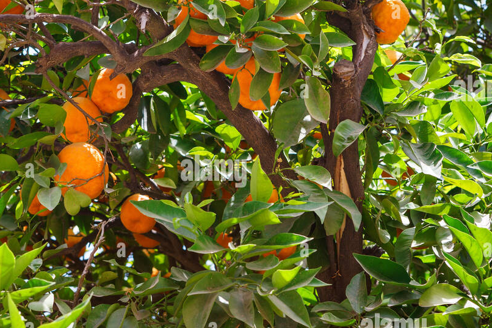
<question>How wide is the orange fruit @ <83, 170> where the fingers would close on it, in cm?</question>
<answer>approximately 7.3cm</answer>
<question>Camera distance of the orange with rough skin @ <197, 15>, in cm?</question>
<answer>approximately 131.6cm</answer>
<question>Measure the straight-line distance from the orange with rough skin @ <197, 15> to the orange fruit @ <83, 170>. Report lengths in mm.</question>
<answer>approximately 264mm</answer>
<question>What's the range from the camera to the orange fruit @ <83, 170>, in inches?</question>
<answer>approximately 54.3in</answer>
